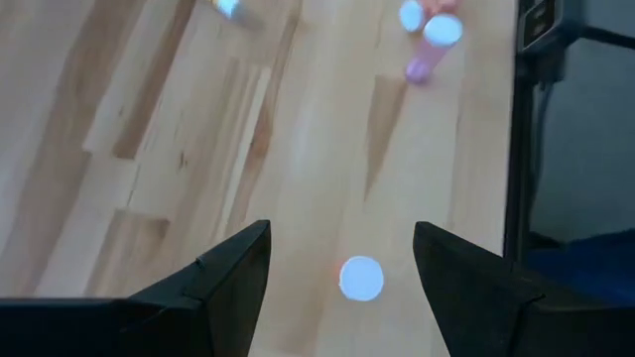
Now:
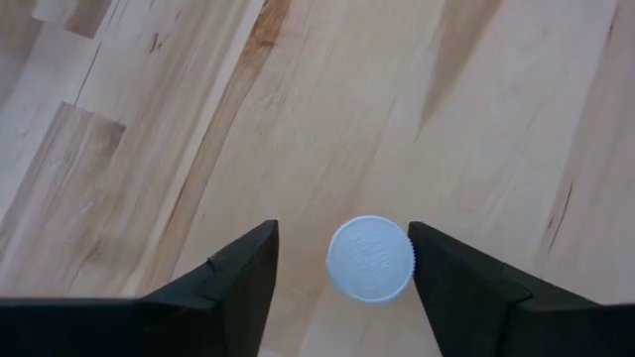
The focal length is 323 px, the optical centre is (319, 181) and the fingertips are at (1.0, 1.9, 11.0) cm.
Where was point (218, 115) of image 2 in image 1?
[235, 208]
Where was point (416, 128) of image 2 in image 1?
[362, 201]
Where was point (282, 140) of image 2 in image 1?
[281, 217]
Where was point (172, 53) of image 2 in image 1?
[196, 166]
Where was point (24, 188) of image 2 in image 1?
[93, 278]
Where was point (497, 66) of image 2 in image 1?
[404, 153]
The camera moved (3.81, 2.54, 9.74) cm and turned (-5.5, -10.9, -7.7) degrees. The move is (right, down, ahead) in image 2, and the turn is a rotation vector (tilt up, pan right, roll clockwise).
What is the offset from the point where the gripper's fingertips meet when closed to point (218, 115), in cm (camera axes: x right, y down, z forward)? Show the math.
Same point in image 1: (235, 208)
Lens distortion: small
Corrected for the turn = (235, 208) rotated by (5.5, 10.9, 7.7) degrees = (298, 170)
Parallax in x = 298 - 218 = 80 px
Pixels from centre = 298 - 319 = -21 px
Depth = (focal length * move right - pixels from centre * move ahead) / parallax = (323 * 3.81 - (-21) * 9.74) / 80 = (1230.63 - (-204.54)) / 80 = 1435.17 / 80 = 17.9 cm
Right of the camera = (x - centre x) * depth / focal length = (218 - 319) * 17.9 / 323 = -5.6 cm
Down from the camera = (y - centre y) * depth / focal length = (115 - 181) * 17.9 / 323 = -3.7 cm
Offset = (right, down, depth) - fingertips = (-5.6, -3.7, 17.9) - (1.0, 1.9, 11.0) = (-6.6, -5.6, 6.9) cm
Would closing now pinch that exact spot? no
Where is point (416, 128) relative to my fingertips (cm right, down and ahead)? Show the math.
Same point in image 1: (362, 201)
Lens distortion: small
Corrected for the turn = (362, 201) rotated by (5.5, 10.9, 7.7) degrees = (426, 180)
Parallax in y = 180 - 128 = 52 px
Pixels from centre = 180 - 181 = -1 px
Depth = (focal length * move down - pixels from centre * move ahead) / parallax = (323 * 2.54 - (-1) * 9.74) / 52 = (820.42 - (-9.74)) / 52 = 830.16 / 52 = 16.0 cm
Right of the camera = (x - centre x) * depth / focal length = (416 - 319) * 16.0 / 323 = 4.8 cm
Down from the camera = (y - centre y) * depth / focal length = (128 - 181) * 16.0 / 323 = -2.6 cm
Offset = (right, down, depth) - fingertips = (4.8, -2.6, 16.0) - (1.0, 1.9, 11.0) = (3.8, -4.5, 5.0) cm
Would closing now pinch that exact spot? no
